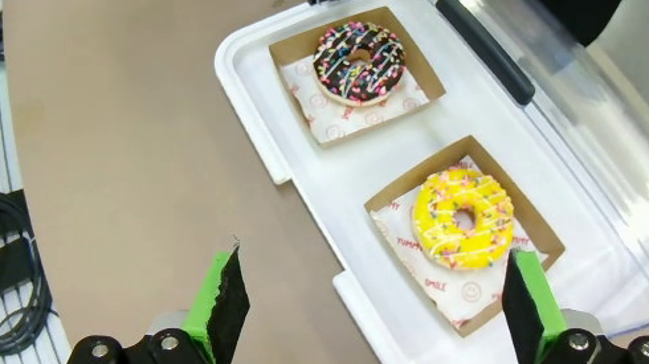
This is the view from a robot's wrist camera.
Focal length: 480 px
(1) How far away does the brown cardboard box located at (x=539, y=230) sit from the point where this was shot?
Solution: ~417 millimeters
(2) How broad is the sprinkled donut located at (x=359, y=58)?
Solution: ~90 millimeters
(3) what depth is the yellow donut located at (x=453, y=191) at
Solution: ~419 millimeters
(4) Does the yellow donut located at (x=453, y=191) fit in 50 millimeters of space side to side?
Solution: No
